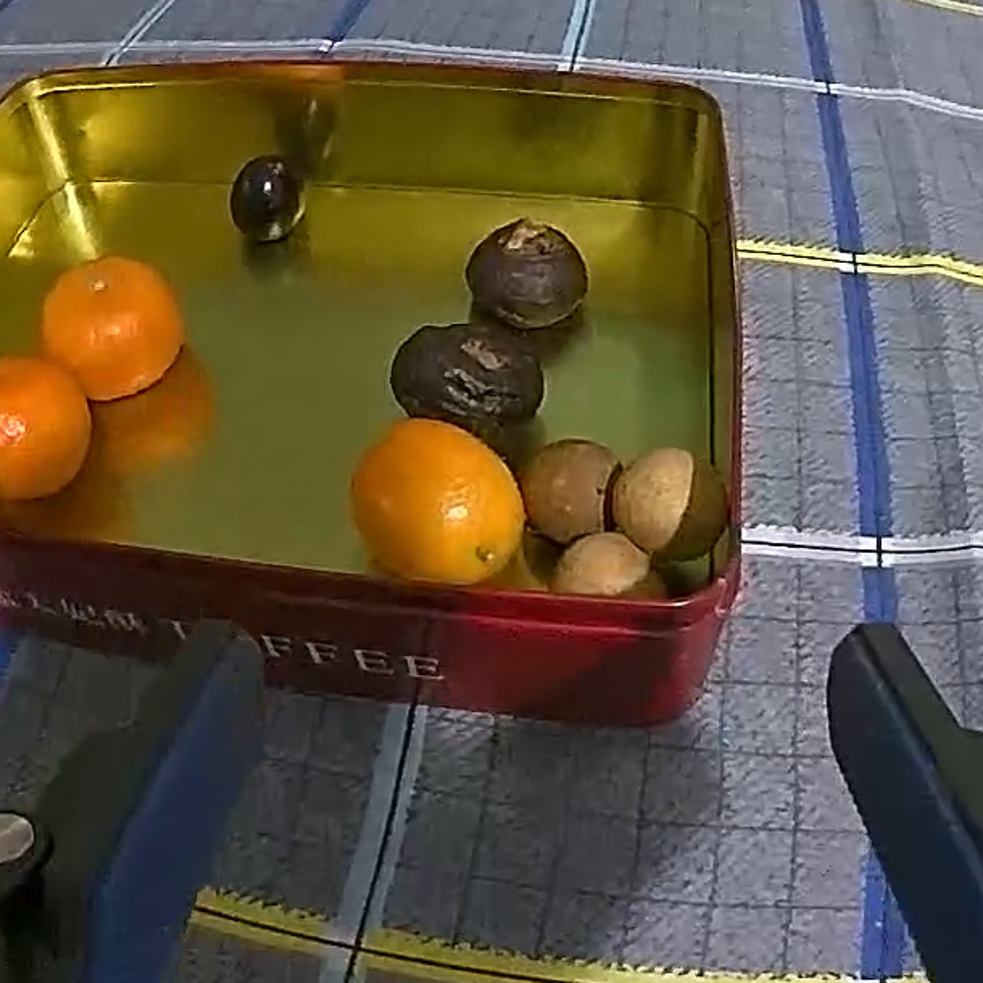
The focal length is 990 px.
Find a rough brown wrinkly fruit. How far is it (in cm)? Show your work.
Pixel: (464, 373)
Edges: (395, 355), (541, 395)
Size in pixels = √((541 − 395)² + (395 − 355)²) = 151 px
True size ≈ 3.7 cm
Distance from the camera = focal length × true size / size in pixels = 990 × 3.7 / 151 = 24.3 cm
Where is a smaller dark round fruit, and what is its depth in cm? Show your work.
Pixel: (527, 271)
Edges: (476, 248), (583, 302)
Size in pixels = √((583 − 476)² + (302 − 248)²) = 120 px
True size ≈ 3.3 cm
Distance from the camera = focal length × true size / size in pixels = 990 × 3.3 / 120 = 27.2 cm
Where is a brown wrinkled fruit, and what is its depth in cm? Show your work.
Pixel: (671, 505)
Edges: (611, 504), (727, 504)
Size in pixels = 727 − 611 = 116 px
True size ≈ 2.5 cm
Distance from the camera = focal length × true size / size in pixels = 990 × 2.5 / 116 = 21.3 cm
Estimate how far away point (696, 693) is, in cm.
20.1
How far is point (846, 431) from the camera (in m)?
0.260
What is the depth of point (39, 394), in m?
0.226
